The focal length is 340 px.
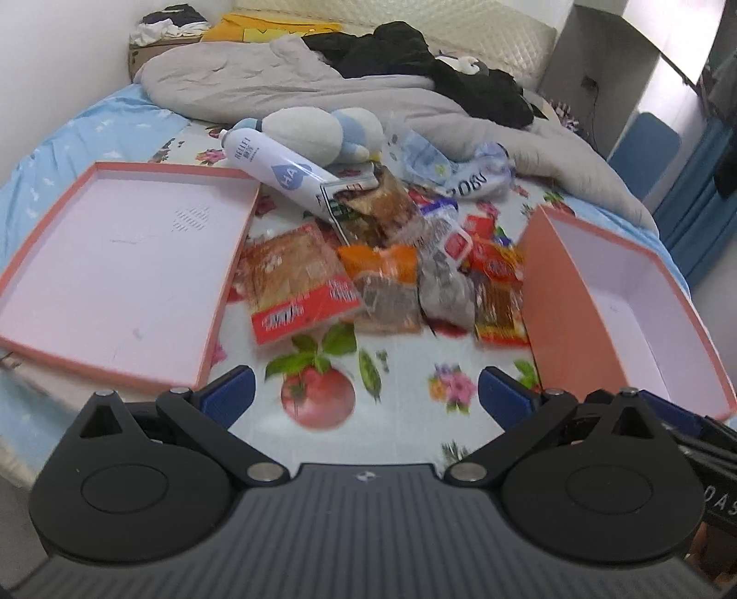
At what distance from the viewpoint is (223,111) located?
0.579 m

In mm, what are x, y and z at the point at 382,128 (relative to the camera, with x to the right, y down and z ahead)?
(23, -282, 557)

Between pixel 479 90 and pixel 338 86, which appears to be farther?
pixel 479 90

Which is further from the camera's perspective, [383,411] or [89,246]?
[89,246]

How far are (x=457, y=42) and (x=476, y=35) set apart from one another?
0.122 meters

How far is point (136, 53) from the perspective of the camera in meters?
1.097

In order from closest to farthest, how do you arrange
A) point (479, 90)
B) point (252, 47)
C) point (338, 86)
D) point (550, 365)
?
point (550, 365) < point (338, 86) < point (479, 90) < point (252, 47)

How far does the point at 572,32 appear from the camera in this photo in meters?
1.330

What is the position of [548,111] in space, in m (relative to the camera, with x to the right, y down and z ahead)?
(0.894, -0.885, 1.374)

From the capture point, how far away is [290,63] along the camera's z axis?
31.05 inches

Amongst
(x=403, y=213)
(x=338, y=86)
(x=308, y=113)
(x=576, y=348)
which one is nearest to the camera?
(x=576, y=348)

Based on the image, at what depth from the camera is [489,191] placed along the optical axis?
23.17 inches

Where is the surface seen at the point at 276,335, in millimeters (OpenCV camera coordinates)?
(-82, 41, 296)

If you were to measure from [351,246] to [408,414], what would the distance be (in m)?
0.195

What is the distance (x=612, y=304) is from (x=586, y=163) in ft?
1.689

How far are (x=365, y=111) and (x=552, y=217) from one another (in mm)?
355

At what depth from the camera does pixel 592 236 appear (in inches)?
17.87

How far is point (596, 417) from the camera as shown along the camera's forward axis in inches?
3.02

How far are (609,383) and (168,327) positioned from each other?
1.396ft

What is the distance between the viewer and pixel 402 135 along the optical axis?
0.599m

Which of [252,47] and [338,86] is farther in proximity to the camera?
[252,47]

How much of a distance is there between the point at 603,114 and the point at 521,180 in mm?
1539

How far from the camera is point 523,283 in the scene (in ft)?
1.446
